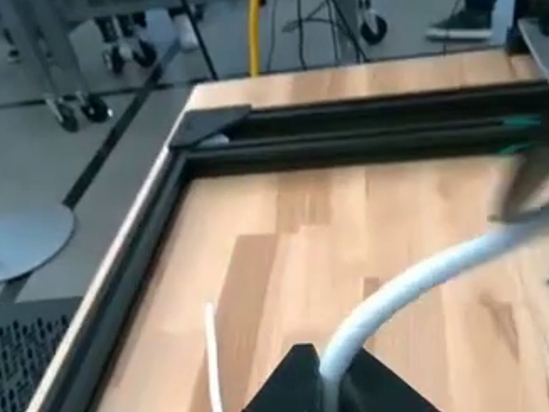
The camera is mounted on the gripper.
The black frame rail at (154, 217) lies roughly twenty-nine centimetres from the fingertips.
